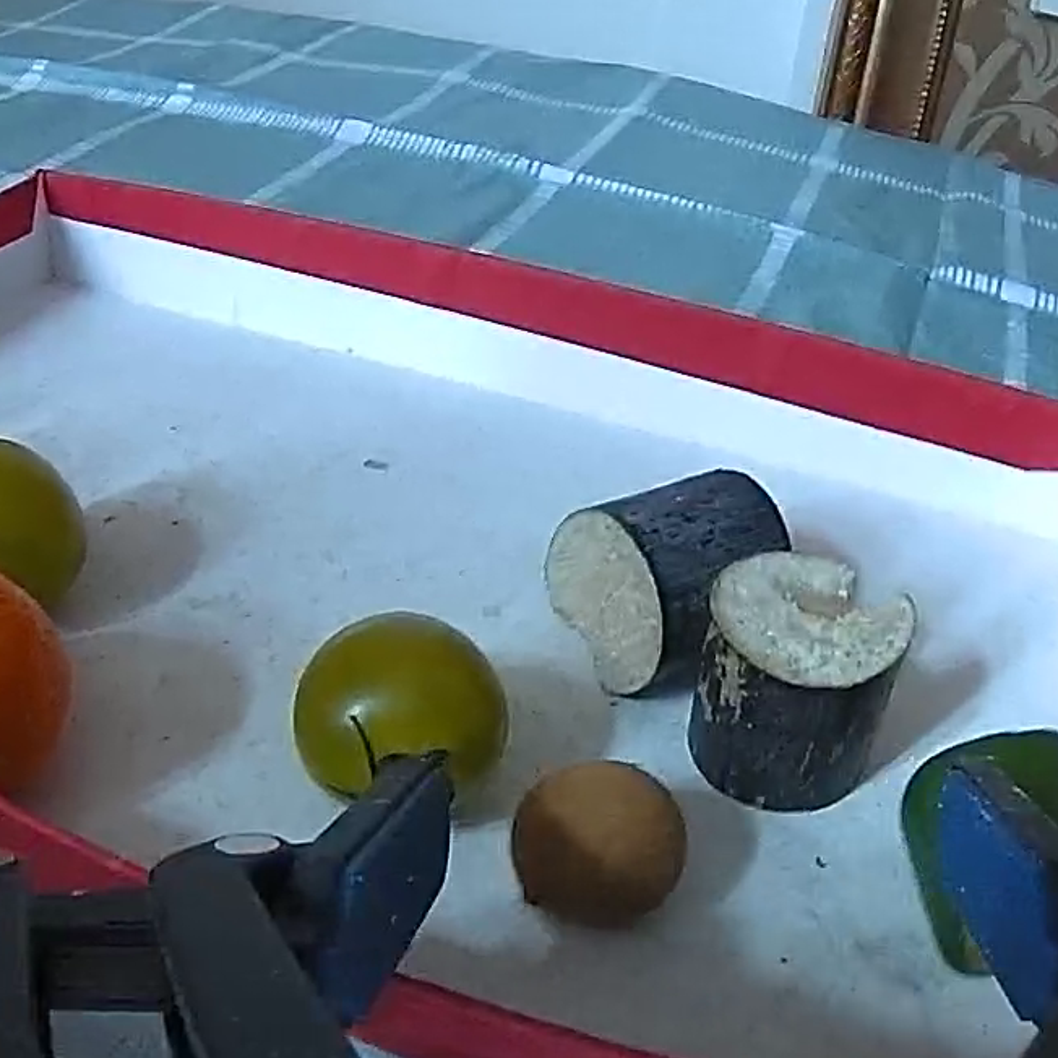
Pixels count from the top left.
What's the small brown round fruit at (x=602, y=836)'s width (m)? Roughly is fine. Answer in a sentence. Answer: Edge to edge, the small brown round fruit at (x=602, y=836) spans 0.03 metres.
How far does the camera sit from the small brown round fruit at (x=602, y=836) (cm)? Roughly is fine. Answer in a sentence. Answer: The small brown round fruit at (x=602, y=836) appears at a camera distance of 17 centimetres.
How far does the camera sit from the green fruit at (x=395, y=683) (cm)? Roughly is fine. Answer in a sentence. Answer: Looking through the camera, the green fruit at (x=395, y=683) is about 18 centimetres away.
